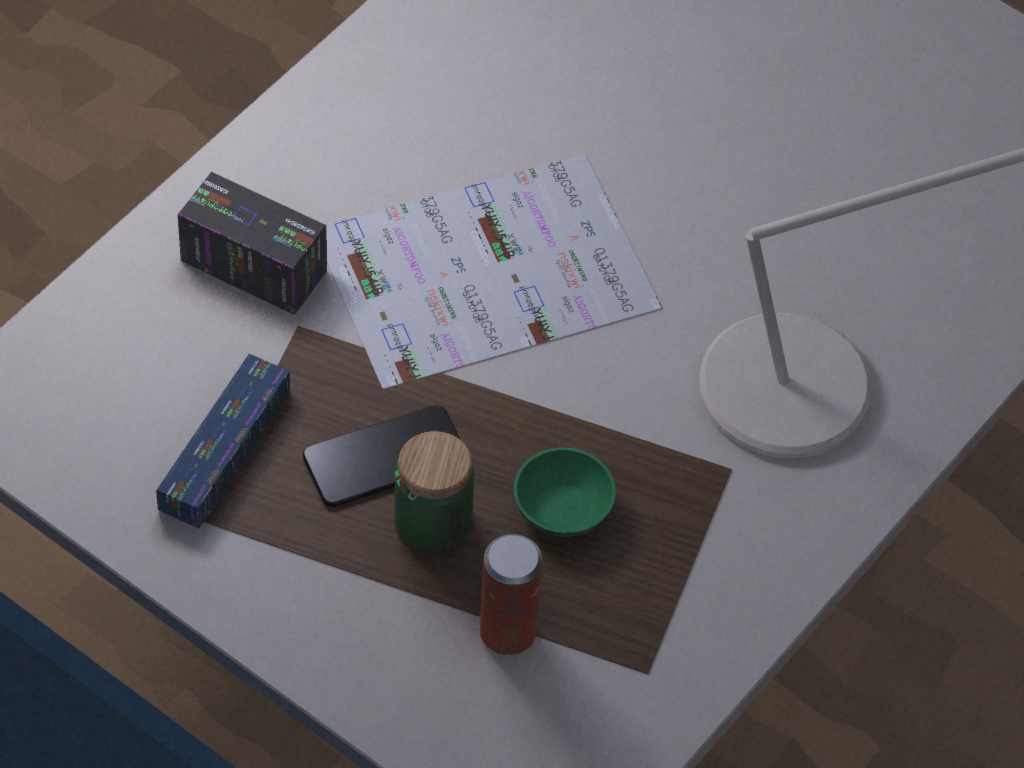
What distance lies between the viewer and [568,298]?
3.343 m

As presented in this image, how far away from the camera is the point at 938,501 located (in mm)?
3948

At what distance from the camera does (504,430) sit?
3.248 metres

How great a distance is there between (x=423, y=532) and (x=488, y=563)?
145mm

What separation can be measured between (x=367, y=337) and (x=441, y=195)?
7.67 inches

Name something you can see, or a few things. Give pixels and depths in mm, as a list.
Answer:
- box (252, 243): 3274 mm

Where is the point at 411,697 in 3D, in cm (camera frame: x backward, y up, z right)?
(-307.5, -28.9, -9.3)

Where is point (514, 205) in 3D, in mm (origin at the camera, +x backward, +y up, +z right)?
(-3409, 182, 3)

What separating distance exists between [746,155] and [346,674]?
2.439ft

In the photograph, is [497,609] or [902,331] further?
[902,331]

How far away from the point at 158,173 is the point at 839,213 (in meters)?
1.357

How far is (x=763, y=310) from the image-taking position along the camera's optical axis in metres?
3.162

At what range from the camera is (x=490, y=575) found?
3001 millimetres

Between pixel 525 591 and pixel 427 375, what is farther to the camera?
pixel 427 375

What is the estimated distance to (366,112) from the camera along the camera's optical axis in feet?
11.399

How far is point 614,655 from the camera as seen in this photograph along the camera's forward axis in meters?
3.107

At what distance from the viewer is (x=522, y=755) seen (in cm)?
304.4
